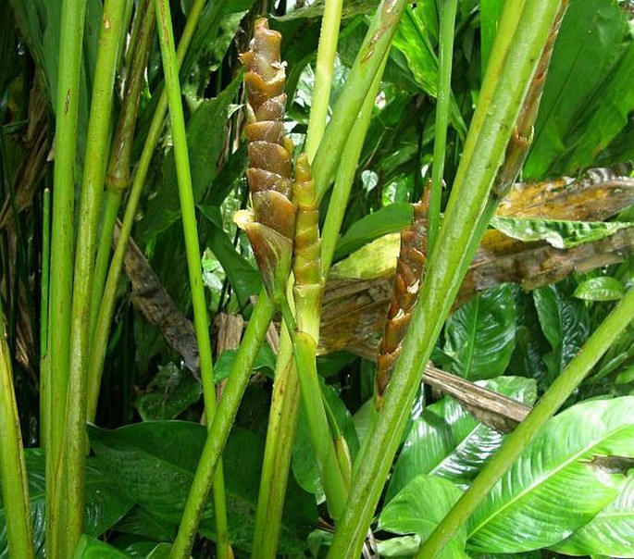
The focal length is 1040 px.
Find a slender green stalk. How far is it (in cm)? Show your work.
Pixel: (43, 323)
Edge pixels: (43, 447), (45, 188)
Apparent size = √((45 - 43)² + (447 - 188)²) = 259 px
Actual size ≈ 26.1 cm
Depth = focal length × actual size / apparent size = 1040 × 26.1 / 259 = 104.8 cm
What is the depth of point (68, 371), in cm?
86.0
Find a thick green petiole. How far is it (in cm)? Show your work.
Pixel: (531, 424)
Edge pixels: (422, 557), (633, 289)
Apparent size = √((633 - 422)² + (557 - 289)²) = 341 px
Actual size ≈ 23.5 cm
Depth = focal length × actual size / apparent size = 1040 × 23.5 / 341 = 71.7 cm
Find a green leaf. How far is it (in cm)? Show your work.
Pixel: (174, 469)
Edge pixels: (89, 434), (313, 521)
Apparent size = √((313 - 89)² + (521 - 434)²) = 240 px
Actual size ≈ 24.5 cm
Depth = focal length × actual size / apparent size = 1040 × 24.5 / 240 = 106.2 cm
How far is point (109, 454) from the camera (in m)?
1.029
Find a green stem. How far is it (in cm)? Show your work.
Pixel: (221, 425)
Edge pixels: (175, 558), (266, 295)
Apparent size = √((266 - 175)² + (558 - 295)²) = 278 px
Actual size ≈ 19.2 cm
Depth = focal length × actual size / apparent size = 1040 × 19.2 / 278 = 71.8 cm
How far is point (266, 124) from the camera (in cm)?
61.5
